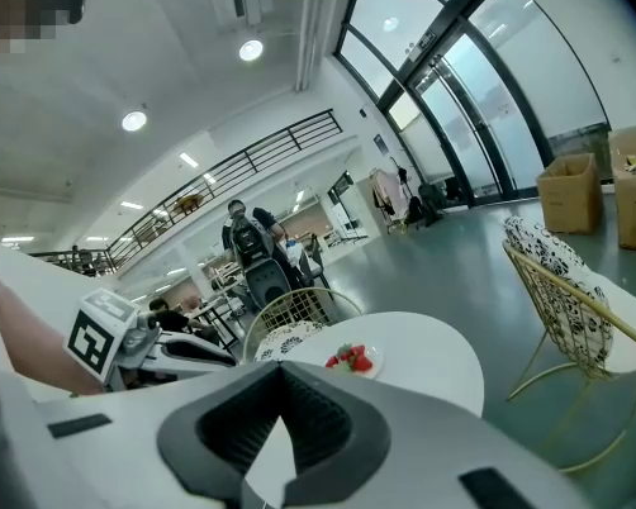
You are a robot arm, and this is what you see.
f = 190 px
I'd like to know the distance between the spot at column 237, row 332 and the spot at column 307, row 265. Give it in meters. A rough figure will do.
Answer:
Somewhere around 2.1m.
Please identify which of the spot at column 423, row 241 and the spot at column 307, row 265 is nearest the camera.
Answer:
the spot at column 307, row 265
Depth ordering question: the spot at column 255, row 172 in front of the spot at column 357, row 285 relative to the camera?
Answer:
no
